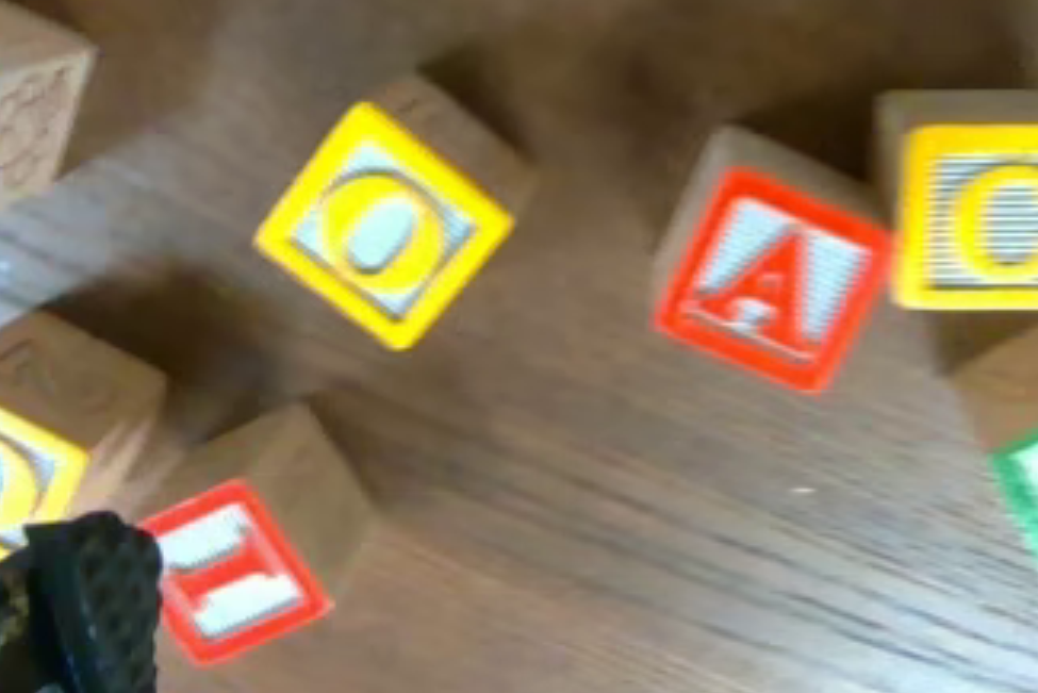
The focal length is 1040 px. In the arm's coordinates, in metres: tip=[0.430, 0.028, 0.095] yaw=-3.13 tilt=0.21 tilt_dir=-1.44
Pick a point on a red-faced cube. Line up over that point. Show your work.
Red-faced cube: pixel (771, 263)
Going straight down, the gripper lands at: (675, 302)
Offset right in the image ≈ 0.014 m
Offset up in the image ≈ 0.007 m
Image right, in the arm's axes = (cos(yaw), sin(yaw)) = (cos(-3.13), sin(-3.13)) = (-1.000, -0.012)
Image up, in the arm's axes = (-sin(yaw), cos(yaw)) = (0.012, -1.000)
Move = offset right × image right + offset up × image up = 0.014 × (-1.000, -0.012) + 0.007 × (0.012, -1.000) = (-0.014, -0.007) m
New position = tip + move = (0.430, 0.028) + (-0.014, -0.007) = (0.416, 0.021) m
Length of the move = √((-0.014)² + (-0.007)²) = 0.016 m
Already lined up (within 0.02 m)? 0.016 < 0.02, so yes
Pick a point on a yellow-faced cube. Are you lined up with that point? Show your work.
Yellow-faced cube: pixel (991, 154)
Going straight down, the gripper lands at: (675, 302)
Offset right in the image ≈ 0.047 m
Offset up in the image ≈ 0.024 m
Image right, in the arm's axes = (cos(yaw), sin(yaw)) = (cos(-3.13), sin(-3.13)) = (-1.000, -0.012)
Image up, in the arm's axes = (-sin(yaw), cos(yaw)) = (0.012, -1.000)
Move = offset right × image right + offset up × image up = 0.047 × (-1.000, -0.012) + 0.024 × (0.012, -1.000) = (-0.047, -0.025) m
New position = tip + move = (0.430, 0.028) + (-0.047, -0.025) = (0.383, 0.003) m
Length of the move = √((-0.047)² + (-0.025)²) = 0.053 m
Lined up (within 0.02 m)? 0.053 ≥ 0.02, so no
